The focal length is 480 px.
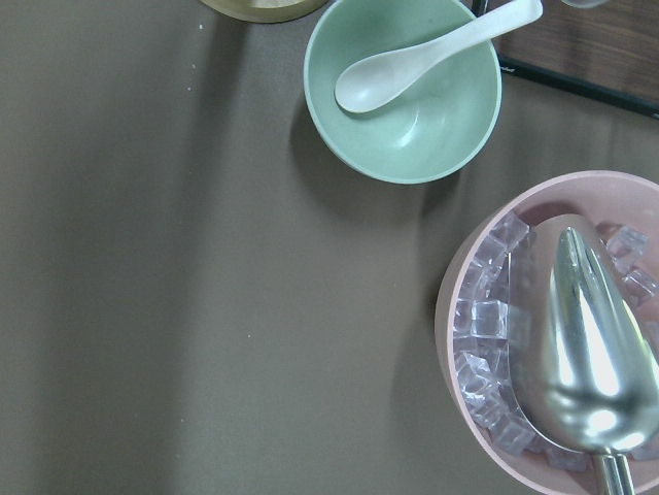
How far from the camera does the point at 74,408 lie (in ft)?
1.074

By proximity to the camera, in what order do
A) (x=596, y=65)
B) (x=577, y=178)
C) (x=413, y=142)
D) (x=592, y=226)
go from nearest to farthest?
(x=577, y=178) → (x=592, y=226) → (x=413, y=142) → (x=596, y=65)

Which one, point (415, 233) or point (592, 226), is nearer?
point (592, 226)

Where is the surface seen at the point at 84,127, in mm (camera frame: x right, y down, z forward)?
(-174, -84, 336)

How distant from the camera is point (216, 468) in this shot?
1.111 feet

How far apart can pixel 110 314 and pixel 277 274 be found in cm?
11.9

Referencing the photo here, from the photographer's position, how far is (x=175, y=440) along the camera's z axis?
13.21 inches

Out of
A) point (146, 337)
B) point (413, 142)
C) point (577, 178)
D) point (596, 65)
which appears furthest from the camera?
point (596, 65)

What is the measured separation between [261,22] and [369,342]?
0.827 ft

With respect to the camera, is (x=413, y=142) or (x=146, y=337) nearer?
(x=146, y=337)

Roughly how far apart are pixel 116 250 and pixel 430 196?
0.235 meters

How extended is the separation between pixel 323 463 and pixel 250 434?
0.058 m

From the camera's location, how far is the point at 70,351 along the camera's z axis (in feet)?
1.078

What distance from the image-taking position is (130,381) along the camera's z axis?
1.093 ft

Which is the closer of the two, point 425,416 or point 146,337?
point 146,337

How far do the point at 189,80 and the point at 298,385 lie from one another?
0.775 ft

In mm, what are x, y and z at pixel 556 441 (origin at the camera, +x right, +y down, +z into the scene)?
(138, 120, 291)

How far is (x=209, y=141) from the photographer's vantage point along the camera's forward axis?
0.348 m

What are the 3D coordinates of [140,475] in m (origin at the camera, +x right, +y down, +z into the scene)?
(-0.132, 0.160, 0.331)

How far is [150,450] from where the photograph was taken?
33.3 centimetres

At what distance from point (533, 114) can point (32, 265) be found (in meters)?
0.393

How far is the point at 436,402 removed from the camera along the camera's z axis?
0.364m

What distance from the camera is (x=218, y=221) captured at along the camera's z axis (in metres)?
0.347
